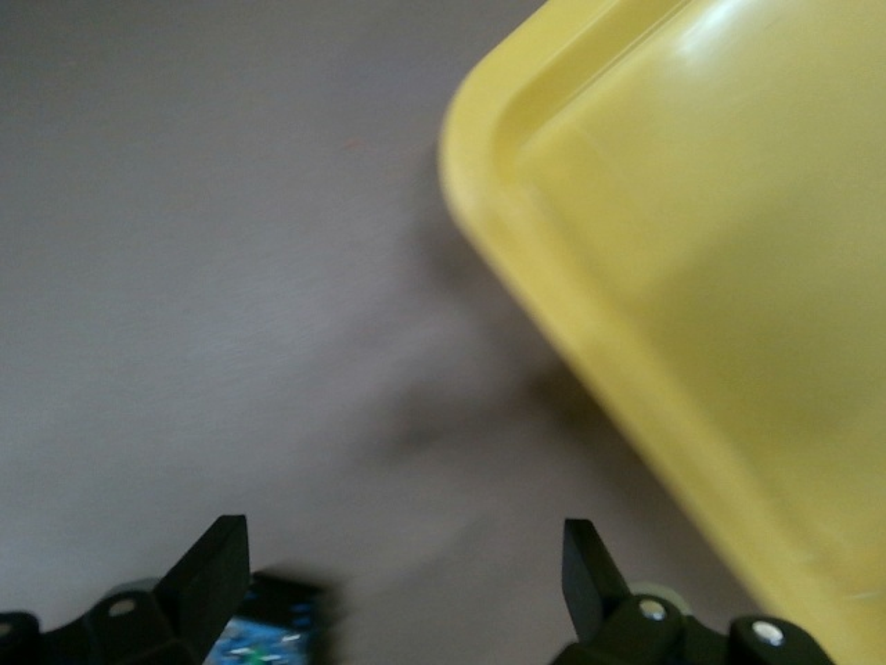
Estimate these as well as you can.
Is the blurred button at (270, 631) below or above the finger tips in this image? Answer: Below
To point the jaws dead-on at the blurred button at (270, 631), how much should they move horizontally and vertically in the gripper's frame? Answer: 5.4 cm to the left, then 5.4 cm down
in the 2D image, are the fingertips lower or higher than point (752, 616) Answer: Higher
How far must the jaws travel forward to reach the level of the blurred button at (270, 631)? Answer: Approximately 2.8 cm
